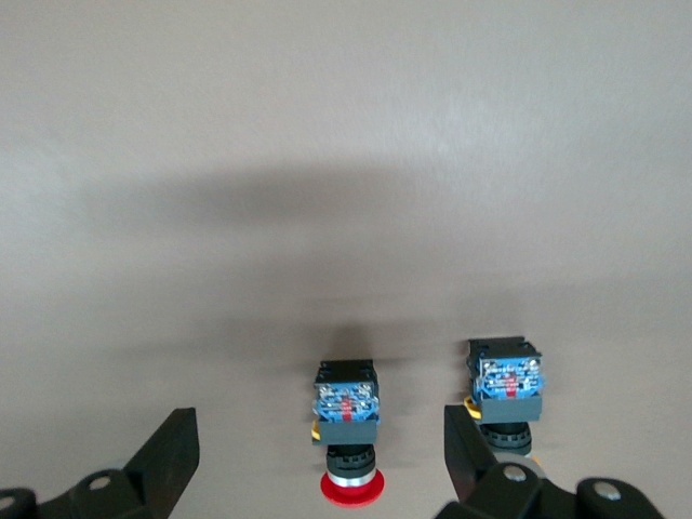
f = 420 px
closer to camera (pixel (123,137) vs pixel (428,491)) = pixel (123,137)
sensor-to-pixel (502,302) distance (meters) = 0.24
pixel (123,137)–pixel (537,216) distance (meters) = 0.23
